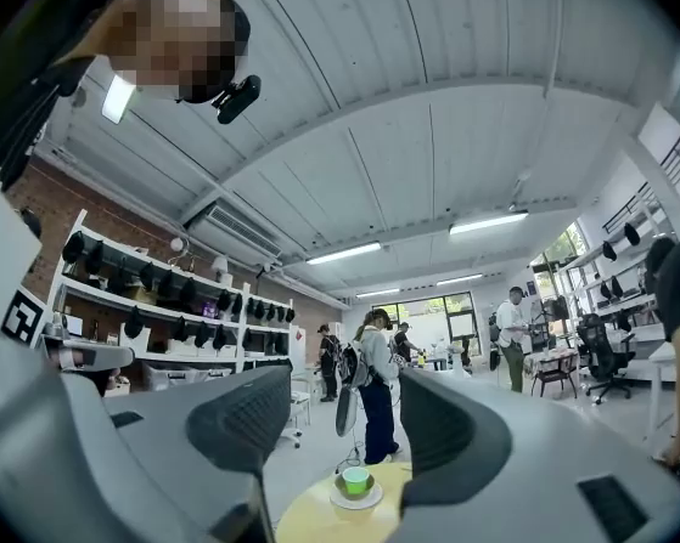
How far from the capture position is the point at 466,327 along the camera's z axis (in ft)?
14.332

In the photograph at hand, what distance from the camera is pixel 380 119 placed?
132.4 cm

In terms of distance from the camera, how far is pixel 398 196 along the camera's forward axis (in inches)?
86.17

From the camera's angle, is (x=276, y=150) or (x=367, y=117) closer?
(x=367, y=117)

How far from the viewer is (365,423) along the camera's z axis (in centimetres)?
216.4

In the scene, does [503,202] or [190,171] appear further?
[503,202]

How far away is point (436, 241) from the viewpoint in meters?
3.147

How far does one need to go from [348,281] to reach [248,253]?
9.177ft

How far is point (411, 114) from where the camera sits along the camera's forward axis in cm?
125.3

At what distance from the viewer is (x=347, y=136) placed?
148.3 cm

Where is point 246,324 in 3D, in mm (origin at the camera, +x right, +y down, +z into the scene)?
(-1224, 692, 2184)

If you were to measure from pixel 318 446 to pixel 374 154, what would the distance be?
3.217 m

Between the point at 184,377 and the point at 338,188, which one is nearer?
the point at 184,377

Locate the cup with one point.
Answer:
(357, 481)

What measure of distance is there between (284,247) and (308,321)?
2209 mm

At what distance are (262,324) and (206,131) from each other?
2.477 m

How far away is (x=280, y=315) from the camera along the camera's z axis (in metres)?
2.805

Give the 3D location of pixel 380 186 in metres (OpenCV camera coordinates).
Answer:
(0.474, -1.018, 2.047)
